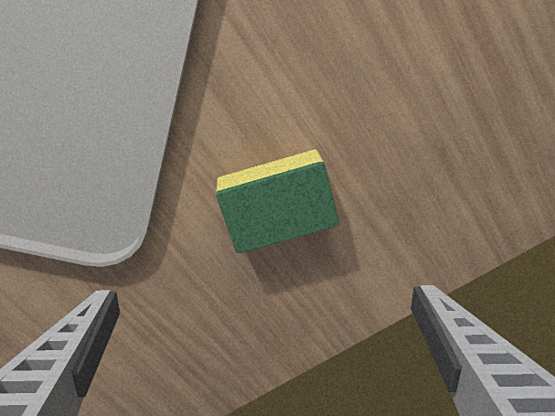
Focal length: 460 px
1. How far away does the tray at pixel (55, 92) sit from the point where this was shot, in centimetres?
35.4 cm
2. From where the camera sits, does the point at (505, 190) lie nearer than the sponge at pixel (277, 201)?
no
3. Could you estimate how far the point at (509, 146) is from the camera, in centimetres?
41.2 cm
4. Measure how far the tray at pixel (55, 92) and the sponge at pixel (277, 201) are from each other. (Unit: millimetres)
195 mm
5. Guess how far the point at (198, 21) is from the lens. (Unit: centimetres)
34.5 cm
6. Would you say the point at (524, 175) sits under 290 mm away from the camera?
no
